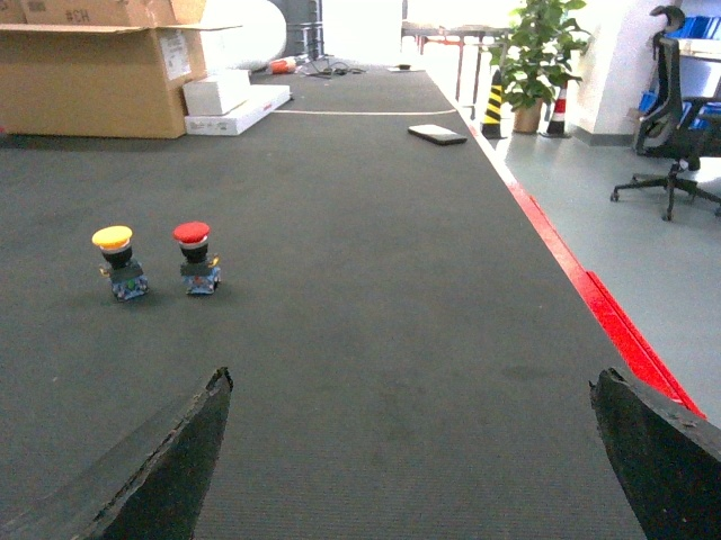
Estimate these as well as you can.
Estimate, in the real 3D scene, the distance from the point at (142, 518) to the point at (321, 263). 526mm.
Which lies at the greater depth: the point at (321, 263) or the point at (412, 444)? The point at (321, 263).
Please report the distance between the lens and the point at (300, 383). 399mm.
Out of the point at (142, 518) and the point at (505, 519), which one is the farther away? The point at (505, 519).
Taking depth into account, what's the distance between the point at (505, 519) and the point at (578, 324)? 252mm.
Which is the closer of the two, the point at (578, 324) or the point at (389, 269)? The point at (578, 324).
